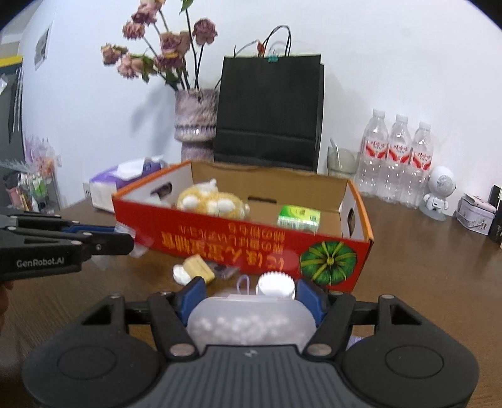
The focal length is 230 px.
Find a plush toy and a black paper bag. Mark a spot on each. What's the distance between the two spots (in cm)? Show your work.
Plush toy: at (203, 197), depth: about 33.6 cm
Black paper bag: at (270, 104), depth: about 48.9 cm
Gap across the image: about 26.8 cm
Depth gap = 48.9 - 33.6 = 15.3 cm
Total distance = sqrt(gap across the image^2 + depth gap^2) = sqrt(26.8^2 + 15.3^2) = 30.9 cm
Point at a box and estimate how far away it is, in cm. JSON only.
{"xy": [332, 257], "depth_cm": 22.7}
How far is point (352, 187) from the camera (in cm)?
35.5
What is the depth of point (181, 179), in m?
0.451
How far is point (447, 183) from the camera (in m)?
0.420
